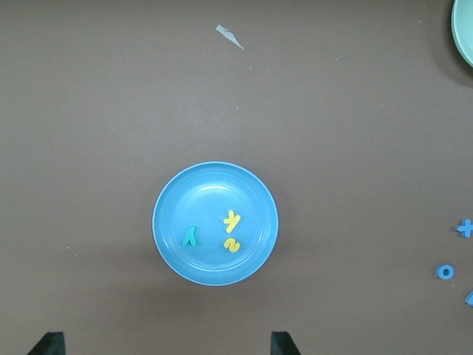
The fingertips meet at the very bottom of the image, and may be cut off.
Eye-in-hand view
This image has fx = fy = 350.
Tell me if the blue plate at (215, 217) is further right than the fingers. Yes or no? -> Yes
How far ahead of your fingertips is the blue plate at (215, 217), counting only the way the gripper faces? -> 40.4 cm
